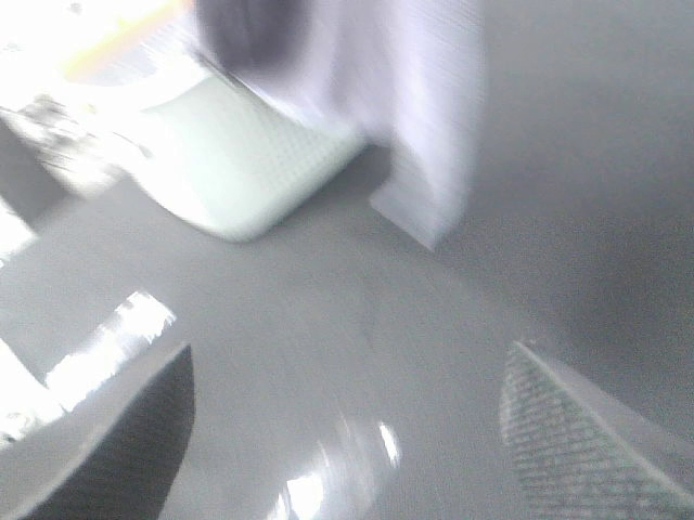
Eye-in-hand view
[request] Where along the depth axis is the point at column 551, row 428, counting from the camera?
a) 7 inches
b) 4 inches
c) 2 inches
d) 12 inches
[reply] b
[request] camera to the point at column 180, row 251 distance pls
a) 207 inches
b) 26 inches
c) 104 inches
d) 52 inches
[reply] b
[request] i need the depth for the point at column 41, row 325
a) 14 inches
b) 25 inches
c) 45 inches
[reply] b
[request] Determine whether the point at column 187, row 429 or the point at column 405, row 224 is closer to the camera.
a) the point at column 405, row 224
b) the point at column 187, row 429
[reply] b
